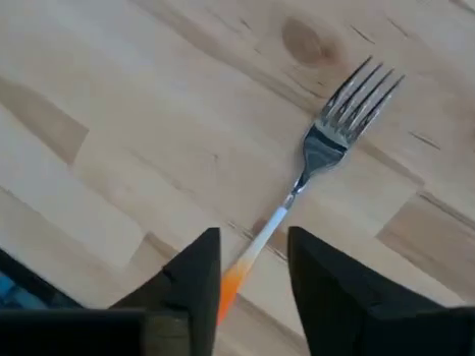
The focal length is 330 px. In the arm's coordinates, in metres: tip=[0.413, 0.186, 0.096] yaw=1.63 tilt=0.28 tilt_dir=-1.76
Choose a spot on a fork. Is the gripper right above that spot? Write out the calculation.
Fork: pixel (326, 142)
Spot straight below the gripper: (287, 168)
Error right in the image ~ 0.022 m
Error up in the image ~ 0.017 m
Image right, in the arm's axes = (cos(yaw), sin(yaw)) = (cos(1.63), sin(1.63)) = (-0.059, 0.998)
Image up, in the arm's axes = (-sin(yaw), cos(yaw)) = (-0.998, -0.059)
Move = error right * image right + error up * image up = 0.022 * (-0.059, 0.998) + 0.017 * (-0.998, -0.059) = (-0.018, 0.021) m
Goal = tip + move = (0.413, 0.186) + (-0.018, 0.021) = (0.395, 0.207) m
Distance to move = sqrt((-0.018)**2 + 0.021**2) = 0.028 m
Lined up (within 0.02 m)? 0.028 >= 0.02, so no
